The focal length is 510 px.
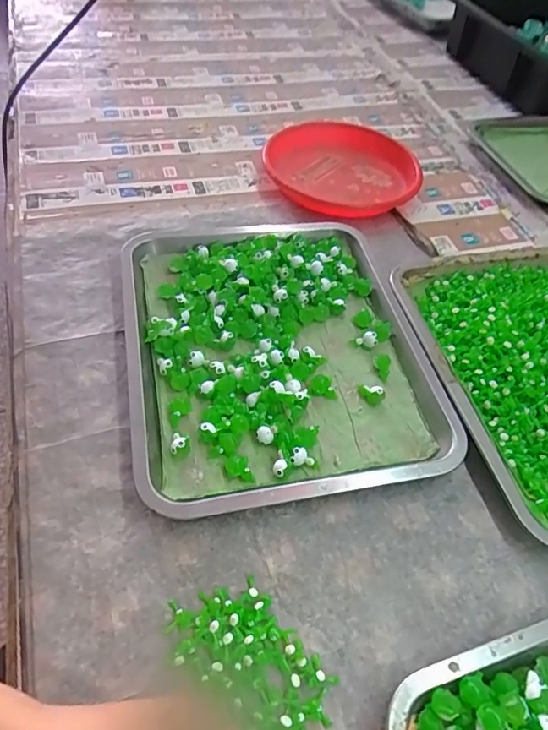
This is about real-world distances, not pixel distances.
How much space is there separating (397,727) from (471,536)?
14.3 centimetres

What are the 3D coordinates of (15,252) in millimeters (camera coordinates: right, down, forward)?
(-267, -117, 525)

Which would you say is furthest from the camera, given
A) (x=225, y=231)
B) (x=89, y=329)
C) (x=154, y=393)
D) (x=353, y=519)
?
(x=225, y=231)

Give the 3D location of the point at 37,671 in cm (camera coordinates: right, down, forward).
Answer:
(-14.2, 18.5, 30.5)

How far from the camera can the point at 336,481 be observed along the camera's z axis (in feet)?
1.23

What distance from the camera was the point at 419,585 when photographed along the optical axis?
355 millimetres

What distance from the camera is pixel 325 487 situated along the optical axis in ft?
1.22

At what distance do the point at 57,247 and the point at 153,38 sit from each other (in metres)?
0.54

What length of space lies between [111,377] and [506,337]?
13.96 inches

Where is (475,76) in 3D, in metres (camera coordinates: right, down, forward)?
(0.330, -0.473, 0.831)

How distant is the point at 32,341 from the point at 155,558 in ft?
0.75

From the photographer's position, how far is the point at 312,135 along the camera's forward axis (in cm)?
67.8

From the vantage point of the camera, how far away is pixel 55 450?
39.3 centimetres

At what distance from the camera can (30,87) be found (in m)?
0.75

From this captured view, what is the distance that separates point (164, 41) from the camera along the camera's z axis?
0.86 m

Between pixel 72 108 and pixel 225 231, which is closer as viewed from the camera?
pixel 225 231

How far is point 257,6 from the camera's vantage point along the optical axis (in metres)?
0.95

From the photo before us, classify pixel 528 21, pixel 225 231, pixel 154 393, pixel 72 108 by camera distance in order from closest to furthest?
1. pixel 154 393
2. pixel 225 231
3. pixel 72 108
4. pixel 528 21

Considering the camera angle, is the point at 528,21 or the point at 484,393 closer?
the point at 484,393

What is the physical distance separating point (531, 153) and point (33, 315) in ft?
2.22

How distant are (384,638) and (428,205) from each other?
49.3 cm

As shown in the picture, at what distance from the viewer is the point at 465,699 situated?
300 millimetres

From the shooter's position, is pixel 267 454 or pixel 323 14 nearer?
pixel 267 454
